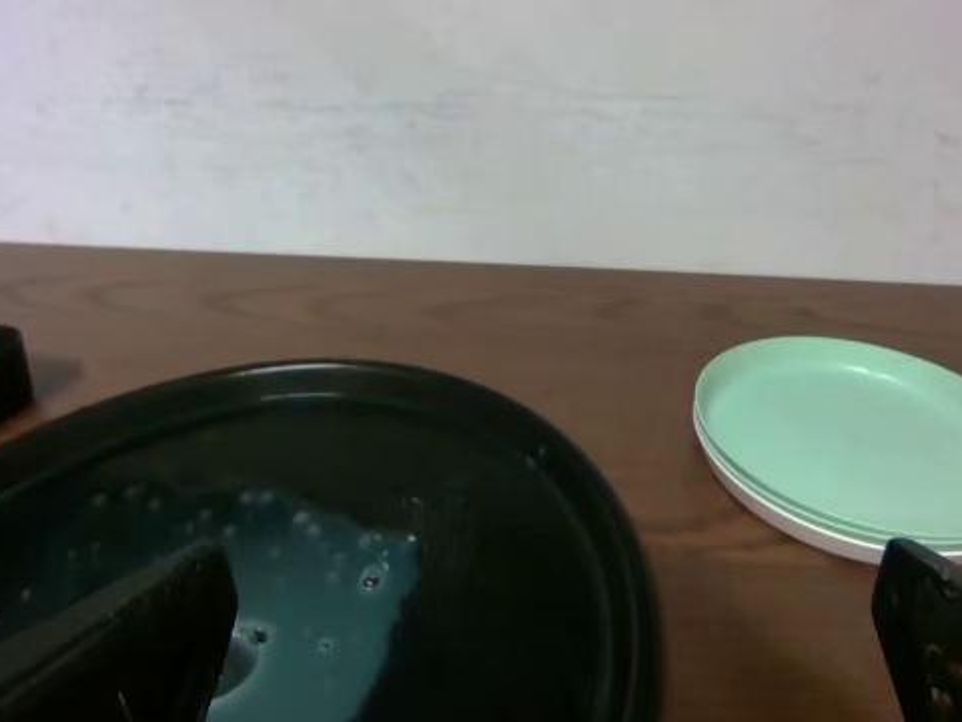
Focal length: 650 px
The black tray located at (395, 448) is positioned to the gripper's left.
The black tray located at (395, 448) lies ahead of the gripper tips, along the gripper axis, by 251 millimeters.
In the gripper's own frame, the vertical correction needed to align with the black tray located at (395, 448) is 134 millimeters down.
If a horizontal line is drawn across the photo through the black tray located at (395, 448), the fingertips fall below it.
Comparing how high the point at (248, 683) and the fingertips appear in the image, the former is lower.
